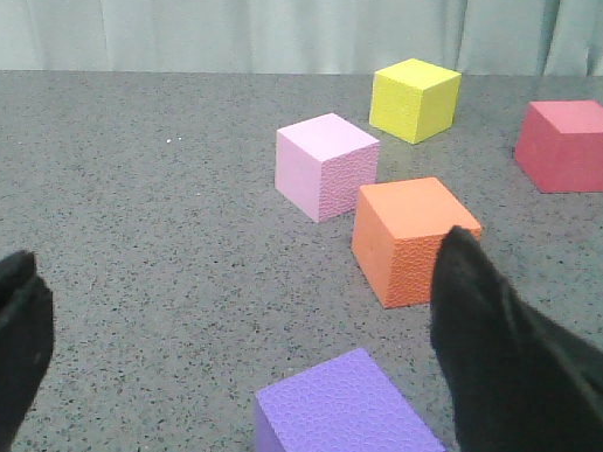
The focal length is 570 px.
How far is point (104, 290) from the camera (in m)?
0.401
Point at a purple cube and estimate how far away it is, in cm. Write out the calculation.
Pixel: (334, 421)
Opposite edges: (255, 414), (415, 414)
Apparent size = 415 − 255 = 160 px
Physical size ≈ 7.0 cm
Depth = focal length × physical size / apparent size = 570 × 7.0 / 160 = 24.9 cm
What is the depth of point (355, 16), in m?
0.699
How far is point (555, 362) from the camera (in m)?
0.073
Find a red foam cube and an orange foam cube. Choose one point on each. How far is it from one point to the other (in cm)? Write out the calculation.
Red foam cube: at (572, 146), depth ≈ 47.6 cm
Orange foam cube: at (402, 216), depth ≈ 37.1 cm
Offset in the image plane ≈ 17.3 cm
Depth offset = 47.6 − 37.1 = 10.5 cm
Total distance = √(offset in the image plane² + depth offset²) = √(17.3² + 10.5²) = 20.2 cm
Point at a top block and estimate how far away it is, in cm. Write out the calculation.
Pixel: (415, 92)
Opposite edges: (373, 93), (453, 109)
Apparent size = √((453 − 373)² + (109 − 93)²) = 82 px
Physical size ≈ 8.3 cm
Depth = focal length × physical size / apparent size = 570 × 8.3 / 82 = 57.7 cm
